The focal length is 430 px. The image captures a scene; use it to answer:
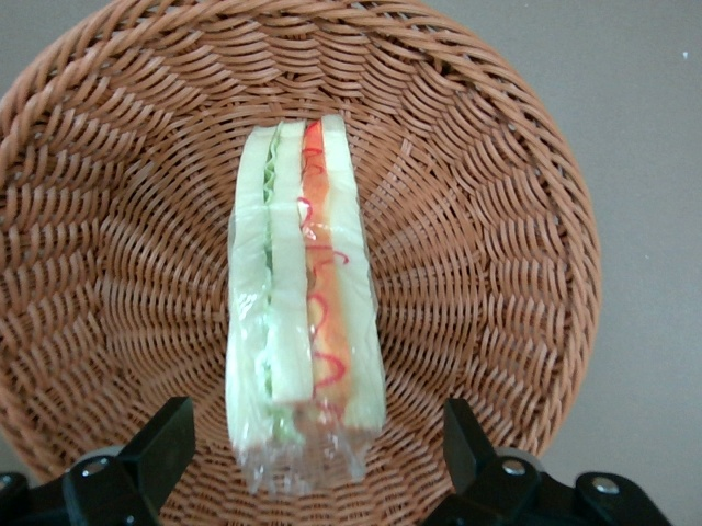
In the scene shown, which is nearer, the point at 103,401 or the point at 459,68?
the point at 459,68

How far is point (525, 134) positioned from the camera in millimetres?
178

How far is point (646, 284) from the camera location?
0.26 meters

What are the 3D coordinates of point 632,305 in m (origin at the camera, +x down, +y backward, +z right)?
(0.022, -0.258, 0.170)

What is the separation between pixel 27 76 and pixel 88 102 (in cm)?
2.0

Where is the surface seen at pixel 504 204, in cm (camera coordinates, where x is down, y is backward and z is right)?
(-3.2, -21.0, 7.4)

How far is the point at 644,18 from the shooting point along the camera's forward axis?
221 millimetres

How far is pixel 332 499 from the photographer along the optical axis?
0.828 feet

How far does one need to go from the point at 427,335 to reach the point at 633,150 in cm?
15.5

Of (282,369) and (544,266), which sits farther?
(544,266)

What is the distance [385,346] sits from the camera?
246mm

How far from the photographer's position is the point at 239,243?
0.16 meters

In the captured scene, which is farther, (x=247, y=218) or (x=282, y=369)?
(x=247, y=218)

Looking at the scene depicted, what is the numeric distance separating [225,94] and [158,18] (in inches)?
1.93

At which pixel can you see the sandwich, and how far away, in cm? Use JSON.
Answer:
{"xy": [306, 318], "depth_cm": 13.8}

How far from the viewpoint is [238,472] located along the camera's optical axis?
0.26 metres

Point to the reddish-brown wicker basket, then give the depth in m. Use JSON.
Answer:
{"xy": [482, 219], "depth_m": 0.228}

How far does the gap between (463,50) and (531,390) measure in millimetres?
167

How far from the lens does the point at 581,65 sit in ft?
0.74
